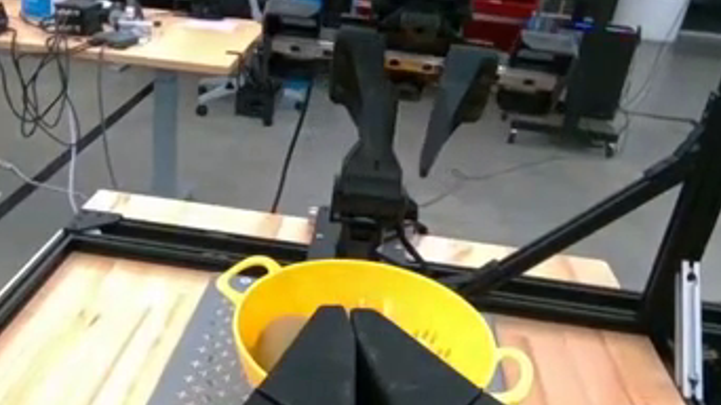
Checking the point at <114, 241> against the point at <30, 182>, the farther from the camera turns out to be the point at <30, 182>.
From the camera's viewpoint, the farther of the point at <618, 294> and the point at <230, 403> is the point at <618, 294>.
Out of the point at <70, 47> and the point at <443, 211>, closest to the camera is the point at <70, 47>.
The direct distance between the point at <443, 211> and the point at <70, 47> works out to 173 cm.
